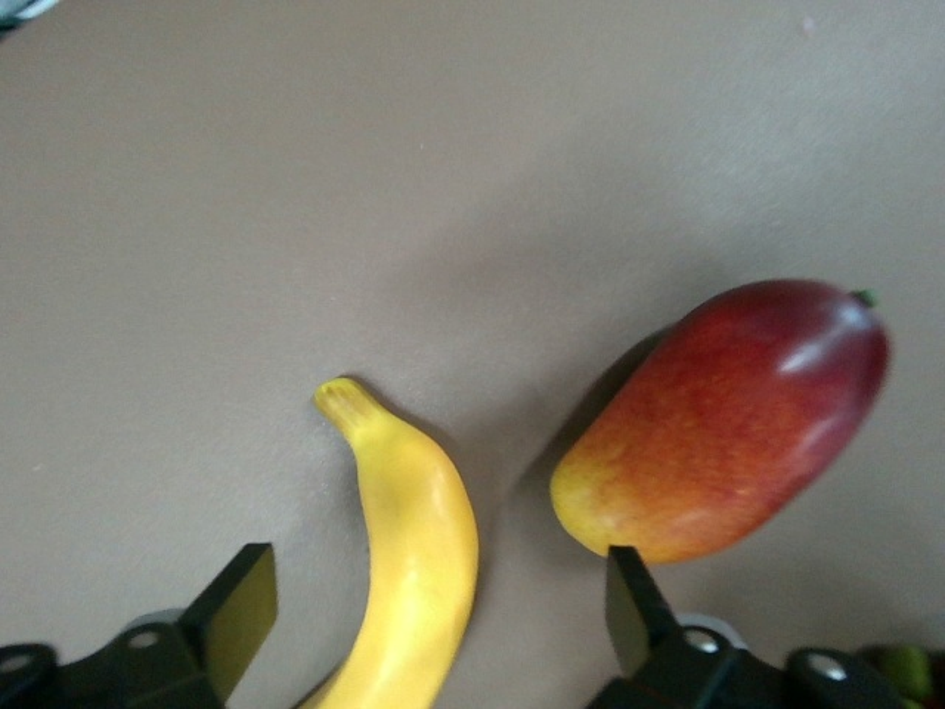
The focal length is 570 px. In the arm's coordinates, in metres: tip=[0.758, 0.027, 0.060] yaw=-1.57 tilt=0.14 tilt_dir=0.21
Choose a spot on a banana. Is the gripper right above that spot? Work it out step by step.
Banana: pixel (411, 548)
Where the gripper would land: (450, 546)
Error right in the image ≈ -0.014 m
Error up in the image ≈ -0.001 m
Image right, in the arm's axes = (cos(yaw), sin(yaw)) = (cos(-1.57), sin(-1.57)) = (0.001, -1.000)
Image up, in the arm's axes = (-sin(yaw), cos(yaw)) = (1.000, 0.001)
Move = error right · image right + error up · image up = -0.014 · (0.001, -1.000) + (-0.001) · (1.000, 0.001) = (-0.001, 0.014) m
Goal = tip + move = (0.758, 0.027) + (-0.001, 0.014) = (0.757, 0.041) m
Distance to move = √((-0.001)² + 0.014²) = 0.014 m
Lined up (within 0.02 m)? 0.014 < 0.02, so yes
